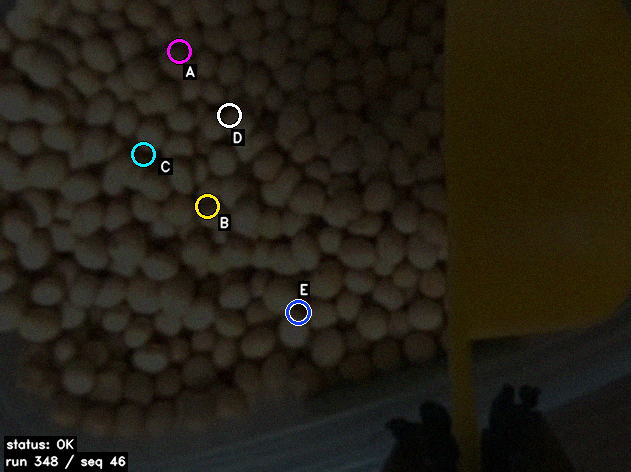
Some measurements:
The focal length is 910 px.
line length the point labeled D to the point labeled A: 1.7 centimeters
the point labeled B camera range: 19.6 centimeters
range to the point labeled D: 19.4 centimeters
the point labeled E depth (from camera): 19.0 centimeters
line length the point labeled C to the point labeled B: 1.7 centimeters
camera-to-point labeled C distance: 19.4 centimeters
